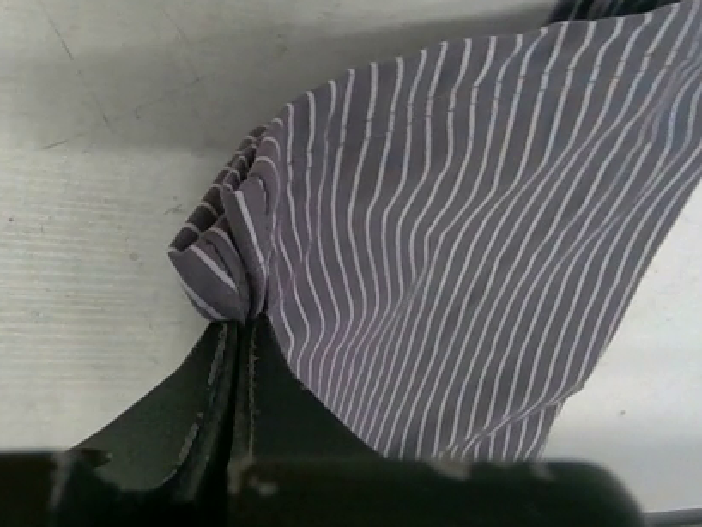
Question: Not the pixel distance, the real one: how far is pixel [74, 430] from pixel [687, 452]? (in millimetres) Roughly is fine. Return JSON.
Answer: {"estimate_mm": 331}

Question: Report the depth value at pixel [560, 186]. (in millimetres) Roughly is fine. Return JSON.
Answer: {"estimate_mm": 225}

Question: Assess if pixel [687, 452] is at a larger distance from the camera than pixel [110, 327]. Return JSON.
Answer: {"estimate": true}

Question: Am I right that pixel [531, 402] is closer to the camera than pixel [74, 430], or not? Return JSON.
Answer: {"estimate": false}

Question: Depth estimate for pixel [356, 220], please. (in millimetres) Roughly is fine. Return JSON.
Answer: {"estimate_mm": 207}

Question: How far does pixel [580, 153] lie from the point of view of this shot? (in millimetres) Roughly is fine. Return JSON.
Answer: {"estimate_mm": 218}

